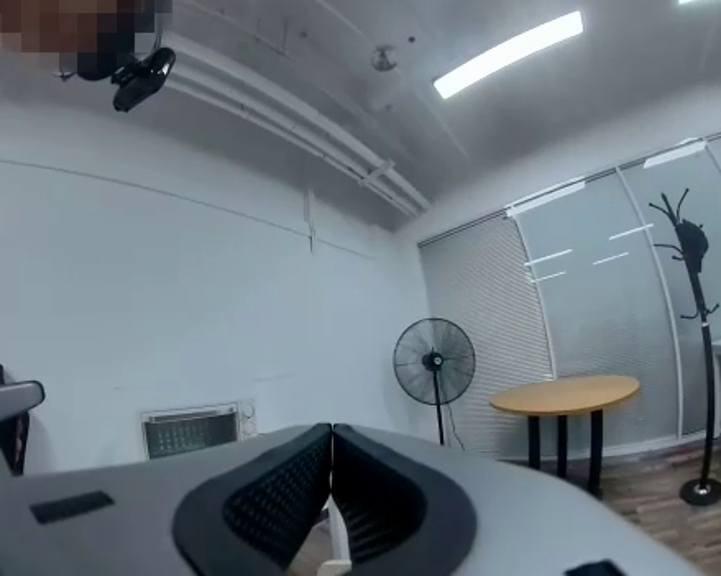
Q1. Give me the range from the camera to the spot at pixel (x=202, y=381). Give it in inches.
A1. It's roughly 42.4 inches from the lens.

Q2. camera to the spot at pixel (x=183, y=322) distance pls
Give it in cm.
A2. Around 108.4 centimeters.

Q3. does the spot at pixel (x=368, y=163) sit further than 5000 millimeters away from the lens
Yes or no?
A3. no

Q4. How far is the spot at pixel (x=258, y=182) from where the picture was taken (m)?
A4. 1.736 meters from the camera.

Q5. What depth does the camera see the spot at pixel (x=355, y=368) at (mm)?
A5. Approximately 1959 millimeters.

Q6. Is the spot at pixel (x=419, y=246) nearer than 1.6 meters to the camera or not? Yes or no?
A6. no

